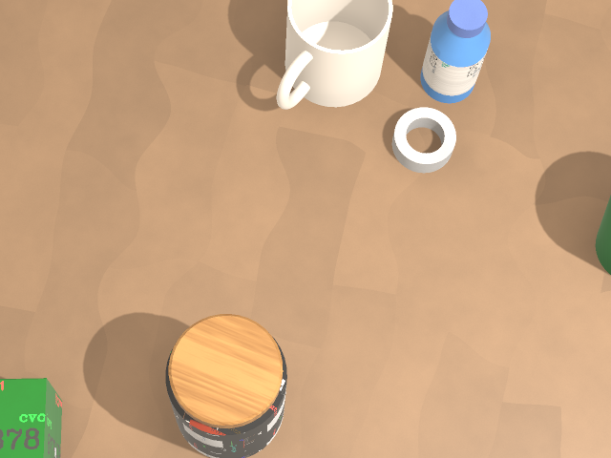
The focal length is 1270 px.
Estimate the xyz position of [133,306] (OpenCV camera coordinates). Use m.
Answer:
(-0.137, 0.062, 1.005)

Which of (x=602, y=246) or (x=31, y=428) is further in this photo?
(x=602, y=246)

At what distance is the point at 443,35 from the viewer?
99.6 centimetres

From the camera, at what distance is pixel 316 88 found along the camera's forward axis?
3.424ft

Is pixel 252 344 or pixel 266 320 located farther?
pixel 266 320

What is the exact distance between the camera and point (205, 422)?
0.85 meters

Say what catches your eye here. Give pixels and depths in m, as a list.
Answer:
- jar [227, 385]: 0.855 m
- bottle [455, 52]: 0.997 m

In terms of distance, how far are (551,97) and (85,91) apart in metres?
0.40

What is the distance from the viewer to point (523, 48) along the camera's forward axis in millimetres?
1096

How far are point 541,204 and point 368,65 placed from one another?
7.27 inches

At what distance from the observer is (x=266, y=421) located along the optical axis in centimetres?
87.4

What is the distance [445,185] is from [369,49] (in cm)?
13.8

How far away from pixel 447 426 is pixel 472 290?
0.11 meters

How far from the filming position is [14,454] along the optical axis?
884 millimetres

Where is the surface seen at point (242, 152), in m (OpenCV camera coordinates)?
(-0.052, -0.064, 1.053)

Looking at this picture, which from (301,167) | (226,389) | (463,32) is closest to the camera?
(226,389)

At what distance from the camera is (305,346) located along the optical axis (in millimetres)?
999

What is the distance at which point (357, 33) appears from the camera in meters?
1.09
